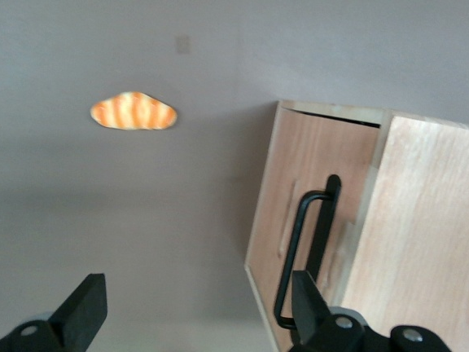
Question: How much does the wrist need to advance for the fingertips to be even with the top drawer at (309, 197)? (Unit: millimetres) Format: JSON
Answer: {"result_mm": 172}

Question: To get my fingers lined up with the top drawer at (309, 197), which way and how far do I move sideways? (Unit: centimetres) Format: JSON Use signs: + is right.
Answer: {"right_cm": 10.7}

